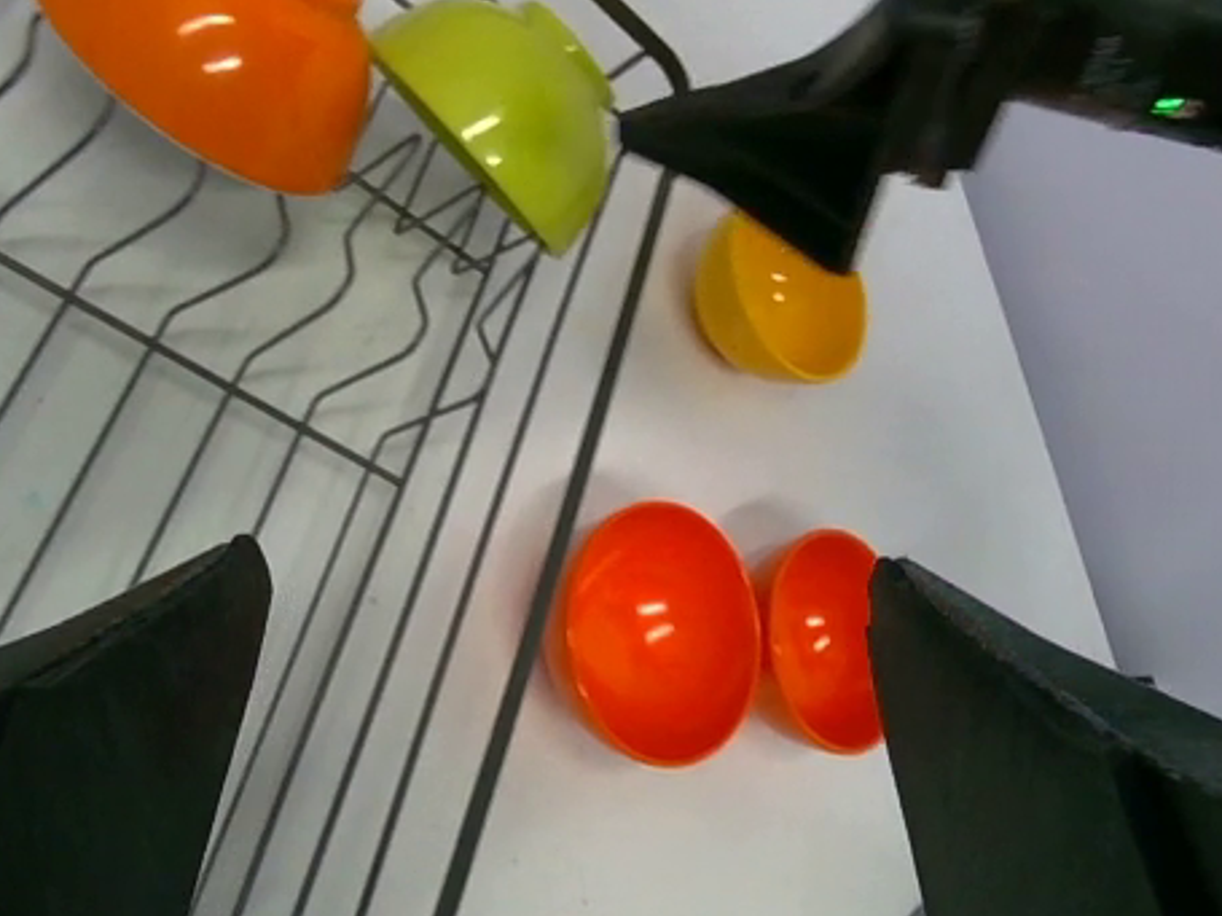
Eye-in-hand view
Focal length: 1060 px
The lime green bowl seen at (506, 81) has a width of 9.2 centimeters.
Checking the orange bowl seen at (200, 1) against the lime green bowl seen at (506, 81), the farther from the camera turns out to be the lime green bowl.
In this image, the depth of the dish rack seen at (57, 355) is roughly 36.4 centimeters.
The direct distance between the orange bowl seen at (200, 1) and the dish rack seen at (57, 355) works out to 13.4 centimeters.
